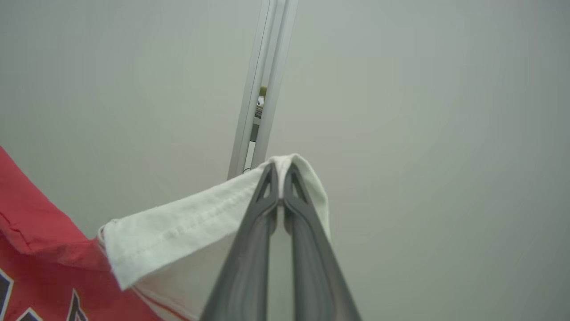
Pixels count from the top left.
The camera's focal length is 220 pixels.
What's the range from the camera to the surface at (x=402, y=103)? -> 0.534 m
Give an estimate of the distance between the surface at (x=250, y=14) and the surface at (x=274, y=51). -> 0.111 m
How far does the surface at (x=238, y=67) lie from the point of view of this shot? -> 0.549 m
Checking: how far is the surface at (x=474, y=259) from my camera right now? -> 0.538 m
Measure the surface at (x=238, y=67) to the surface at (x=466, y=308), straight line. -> 0.864 m
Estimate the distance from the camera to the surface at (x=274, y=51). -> 0.549 m
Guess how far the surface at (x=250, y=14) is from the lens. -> 0.540 m
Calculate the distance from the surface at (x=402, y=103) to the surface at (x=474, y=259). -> 0.443 m
